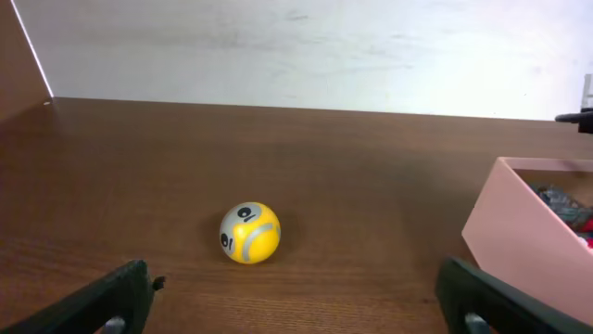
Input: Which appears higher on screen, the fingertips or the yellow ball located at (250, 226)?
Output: In the image, the yellow ball located at (250, 226) appears higher than the fingertips.
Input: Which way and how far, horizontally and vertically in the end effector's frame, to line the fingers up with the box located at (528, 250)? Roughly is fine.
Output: The sideways and vertical offset from the gripper's axis to the box located at (528, 250) is 7 inches right and 3 inches down.
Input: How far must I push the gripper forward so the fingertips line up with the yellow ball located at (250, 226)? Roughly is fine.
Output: The yellow ball located at (250, 226) is 6 inches ahead.
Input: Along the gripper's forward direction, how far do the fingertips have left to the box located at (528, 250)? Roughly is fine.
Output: 4 inches.
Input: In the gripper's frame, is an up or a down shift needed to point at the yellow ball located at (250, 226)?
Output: In the end effector's frame, the vertical direction toward the yellow ball located at (250, 226) is down.
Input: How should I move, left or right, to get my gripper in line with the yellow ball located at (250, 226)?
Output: Left, as far as I can tell.
